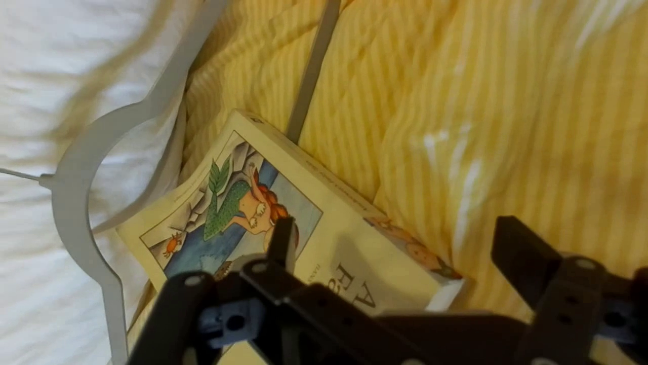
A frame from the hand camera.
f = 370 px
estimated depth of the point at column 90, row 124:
227 millimeters
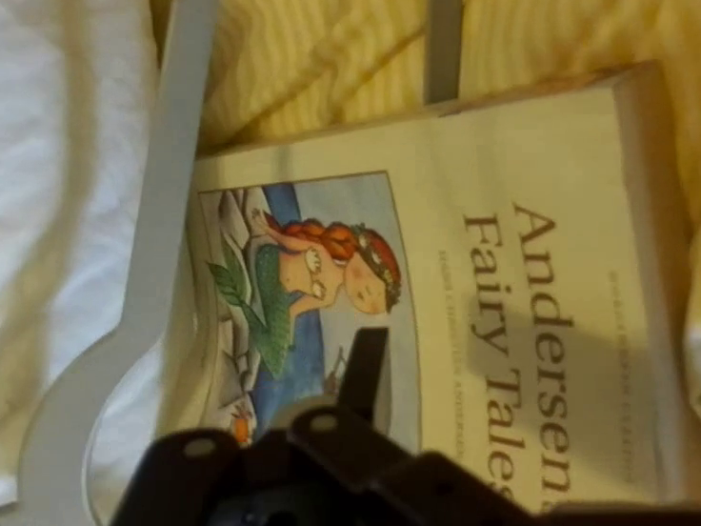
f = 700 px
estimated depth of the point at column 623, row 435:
156 millimeters
